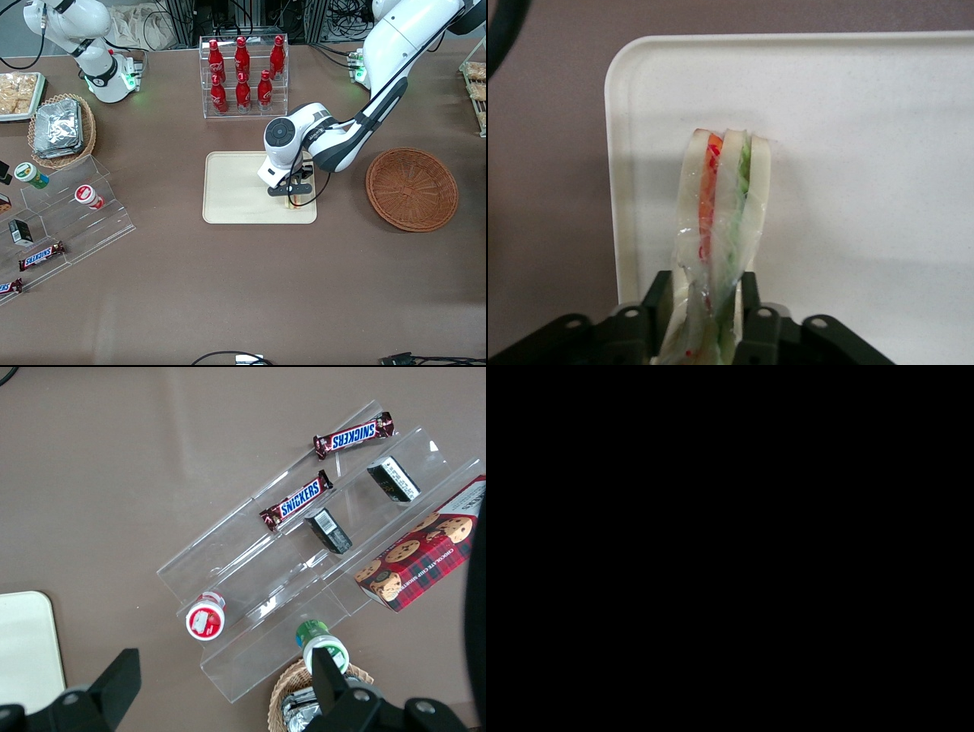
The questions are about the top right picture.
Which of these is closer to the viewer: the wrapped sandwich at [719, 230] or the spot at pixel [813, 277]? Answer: The wrapped sandwich at [719, 230]
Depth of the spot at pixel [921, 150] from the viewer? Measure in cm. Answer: 18.5 centimetres
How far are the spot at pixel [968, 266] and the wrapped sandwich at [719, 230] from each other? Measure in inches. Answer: 6.4 inches
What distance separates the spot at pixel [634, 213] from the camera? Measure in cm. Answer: 22.5 centimetres
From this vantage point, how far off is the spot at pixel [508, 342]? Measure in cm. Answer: 27.8 centimetres
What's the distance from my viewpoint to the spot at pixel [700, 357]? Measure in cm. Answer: 13.6 centimetres
